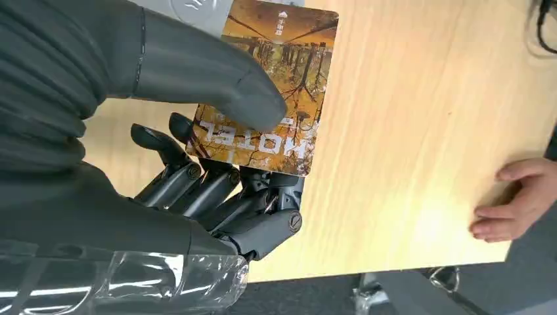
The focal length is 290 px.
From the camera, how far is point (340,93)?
Roughly 267 mm from the viewpoint.
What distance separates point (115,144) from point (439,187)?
Roughly 379 mm in a straight line.
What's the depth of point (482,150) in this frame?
It's 399 mm away.
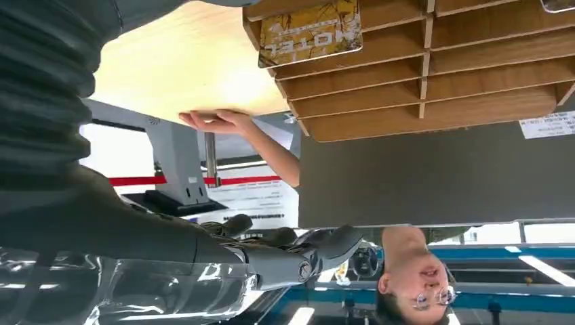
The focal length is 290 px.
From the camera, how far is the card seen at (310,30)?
Roughly 153 mm from the viewpoint.
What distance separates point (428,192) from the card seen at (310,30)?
Roughly 248 mm in a straight line.
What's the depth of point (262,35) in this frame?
It's 163 mm away.
